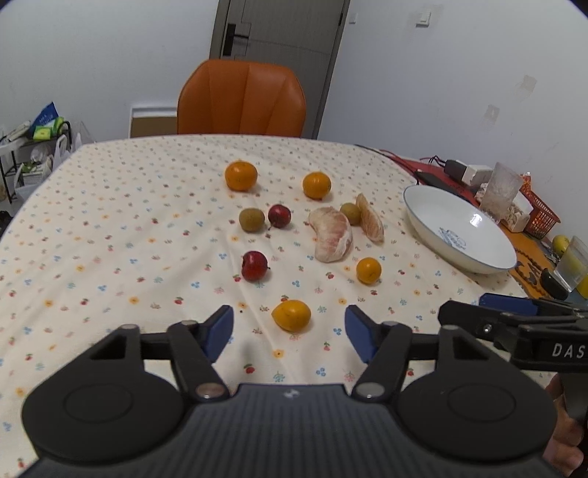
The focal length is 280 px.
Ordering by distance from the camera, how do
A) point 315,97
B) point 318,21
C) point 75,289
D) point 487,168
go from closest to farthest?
point 75,289 < point 487,168 < point 318,21 < point 315,97

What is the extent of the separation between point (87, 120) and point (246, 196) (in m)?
1.885

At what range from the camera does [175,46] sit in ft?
4.295

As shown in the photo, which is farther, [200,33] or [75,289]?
[200,33]

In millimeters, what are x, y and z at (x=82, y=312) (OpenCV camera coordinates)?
(-169, 55, 170)

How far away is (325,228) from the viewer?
303 millimetres

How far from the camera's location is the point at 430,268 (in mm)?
301

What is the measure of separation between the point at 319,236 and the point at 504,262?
286 millimetres

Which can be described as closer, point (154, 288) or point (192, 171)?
point (154, 288)

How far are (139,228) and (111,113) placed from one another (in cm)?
181.4

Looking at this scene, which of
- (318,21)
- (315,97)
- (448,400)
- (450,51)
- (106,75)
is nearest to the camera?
(448,400)

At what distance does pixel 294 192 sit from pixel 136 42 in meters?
1.778

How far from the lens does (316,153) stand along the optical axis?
546 mm

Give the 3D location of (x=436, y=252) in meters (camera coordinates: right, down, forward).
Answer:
(0.190, 0.010, 0.321)

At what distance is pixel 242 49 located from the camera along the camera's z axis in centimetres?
146.3

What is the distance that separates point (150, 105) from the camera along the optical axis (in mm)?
1508

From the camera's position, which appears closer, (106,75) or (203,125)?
(203,125)

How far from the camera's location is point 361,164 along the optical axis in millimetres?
543

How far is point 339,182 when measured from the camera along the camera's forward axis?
446 mm

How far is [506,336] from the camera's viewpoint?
0.342 ft

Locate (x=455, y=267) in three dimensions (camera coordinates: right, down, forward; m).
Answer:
(0.218, 0.030, 0.312)

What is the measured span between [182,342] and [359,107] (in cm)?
173.2

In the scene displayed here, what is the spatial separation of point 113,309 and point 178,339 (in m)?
0.141
